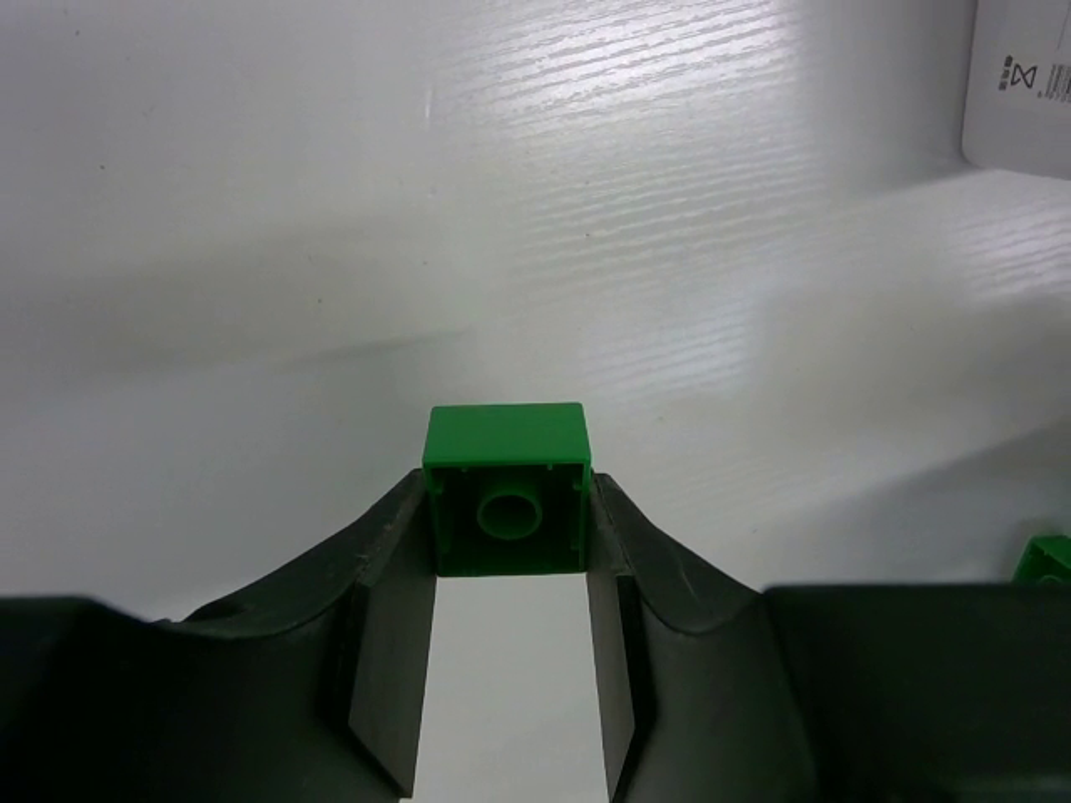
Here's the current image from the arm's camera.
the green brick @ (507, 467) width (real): 1.2 inches
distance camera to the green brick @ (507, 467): 5.2 inches
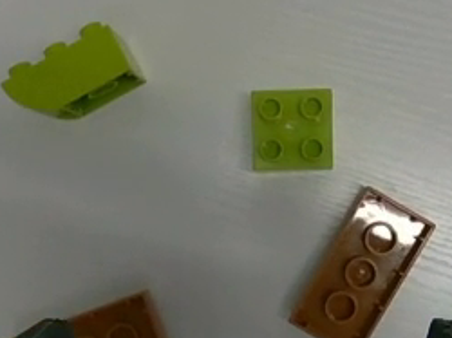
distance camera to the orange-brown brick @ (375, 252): 11.2 inches
